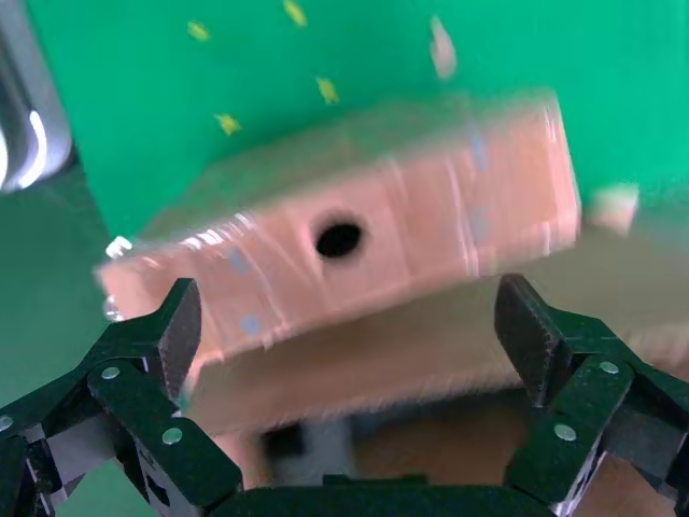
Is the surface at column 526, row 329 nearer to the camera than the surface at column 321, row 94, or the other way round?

The surface at column 526, row 329.

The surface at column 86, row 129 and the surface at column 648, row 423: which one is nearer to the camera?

The surface at column 648, row 423.

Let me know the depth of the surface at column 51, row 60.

37.3cm.

